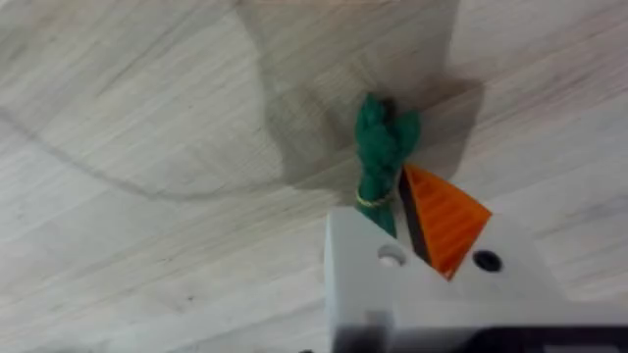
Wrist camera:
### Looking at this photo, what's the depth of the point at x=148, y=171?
I'd estimate 21.4 cm.

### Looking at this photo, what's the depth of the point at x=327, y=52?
I'd estimate 17.8 cm.

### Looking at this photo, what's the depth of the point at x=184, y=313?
I'd estimate 29.2 cm.

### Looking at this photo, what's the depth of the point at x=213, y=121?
I'd estimate 19.7 cm.

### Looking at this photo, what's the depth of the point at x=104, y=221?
I'd estimate 23.6 cm.

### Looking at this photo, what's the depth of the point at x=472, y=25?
I'd estimate 17.3 cm.

